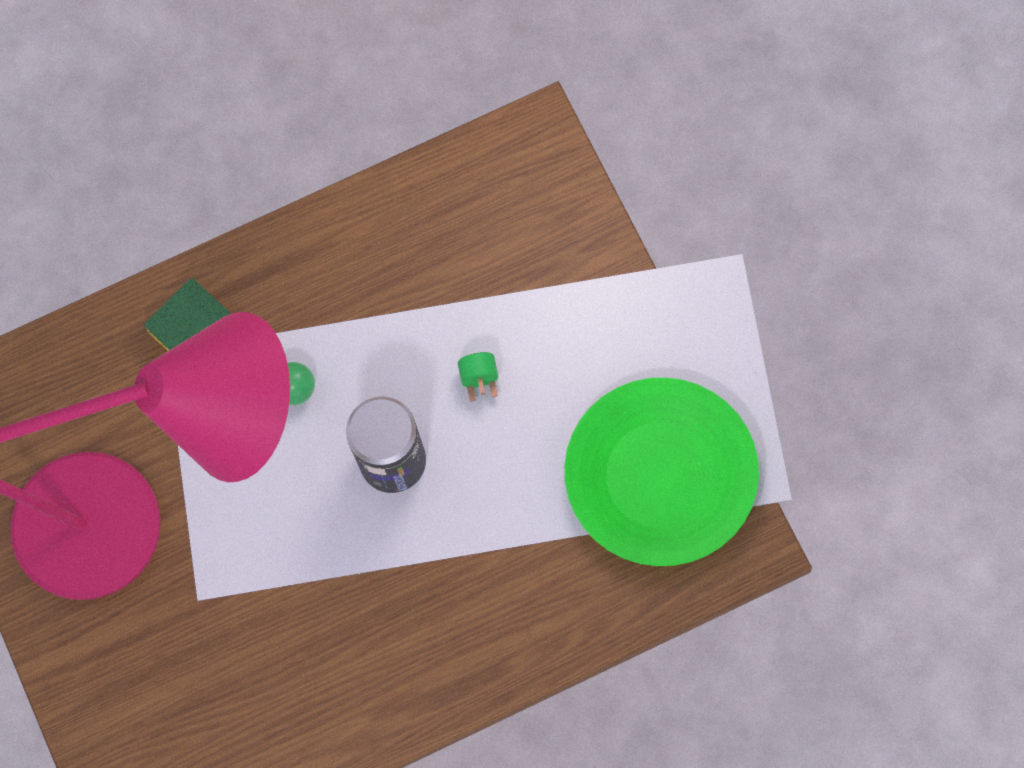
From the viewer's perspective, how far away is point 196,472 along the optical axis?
2.342 meters

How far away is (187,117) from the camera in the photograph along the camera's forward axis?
3127 mm

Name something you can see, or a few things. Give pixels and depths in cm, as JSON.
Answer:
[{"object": "plate", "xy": [661, 471], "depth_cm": 231.6}]

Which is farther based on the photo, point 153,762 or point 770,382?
point 770,382

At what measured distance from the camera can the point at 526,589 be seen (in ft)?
7.529

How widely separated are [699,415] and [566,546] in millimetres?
183

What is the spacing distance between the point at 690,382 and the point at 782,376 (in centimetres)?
69.1

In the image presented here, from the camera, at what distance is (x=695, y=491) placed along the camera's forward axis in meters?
2.308

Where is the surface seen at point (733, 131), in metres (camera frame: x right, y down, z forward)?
(0.288, -0.328, 3.085)

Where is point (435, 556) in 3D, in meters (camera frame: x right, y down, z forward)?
(-0.074, 0.167, 2.307)

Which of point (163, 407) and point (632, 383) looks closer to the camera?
point (163, 407)

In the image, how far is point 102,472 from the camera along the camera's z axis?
7.641 feet

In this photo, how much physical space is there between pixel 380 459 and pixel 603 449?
0.239m

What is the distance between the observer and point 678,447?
2321 mm

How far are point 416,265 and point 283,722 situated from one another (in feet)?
1.559

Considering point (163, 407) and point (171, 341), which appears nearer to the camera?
point (163, 407)

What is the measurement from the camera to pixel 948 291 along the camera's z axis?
3011 millimetres

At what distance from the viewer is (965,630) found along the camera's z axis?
289.1cm
